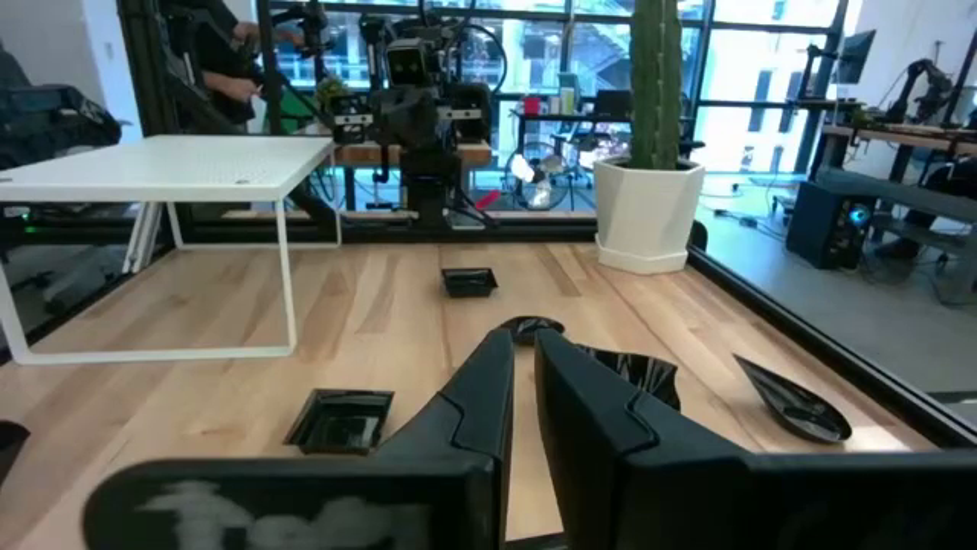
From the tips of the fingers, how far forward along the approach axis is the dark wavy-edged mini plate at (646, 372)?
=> 0.258 metres
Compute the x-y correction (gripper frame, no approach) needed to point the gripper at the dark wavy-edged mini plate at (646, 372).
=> right: 0.122 metres and down: 0.165 metres
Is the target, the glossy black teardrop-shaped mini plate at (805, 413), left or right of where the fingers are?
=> right
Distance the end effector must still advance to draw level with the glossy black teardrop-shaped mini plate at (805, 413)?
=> 0.216 metres
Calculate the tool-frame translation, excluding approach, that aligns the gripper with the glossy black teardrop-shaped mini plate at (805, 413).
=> right: 0.231 metres and down: 0.175 metres
